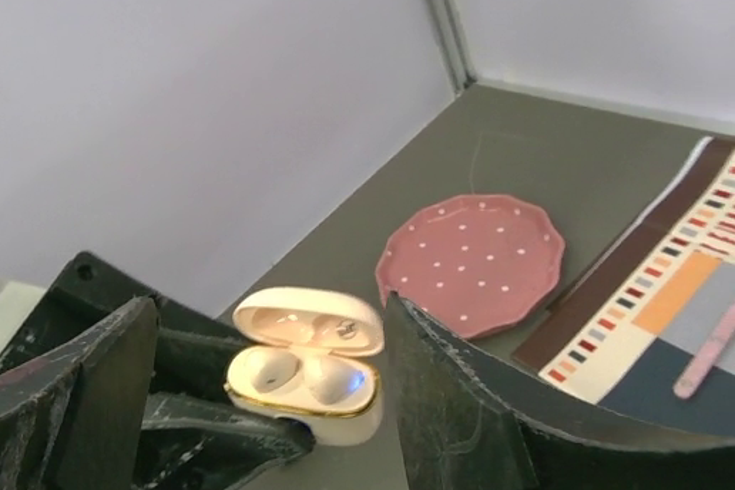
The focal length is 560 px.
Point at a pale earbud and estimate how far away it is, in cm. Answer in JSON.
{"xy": [331, 378], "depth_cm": 17.9}
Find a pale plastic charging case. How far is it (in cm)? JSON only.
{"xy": [311, 322], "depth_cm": 18.9}
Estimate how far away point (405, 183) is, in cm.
76.3
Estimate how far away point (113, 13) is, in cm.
60.2
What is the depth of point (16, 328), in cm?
22.9
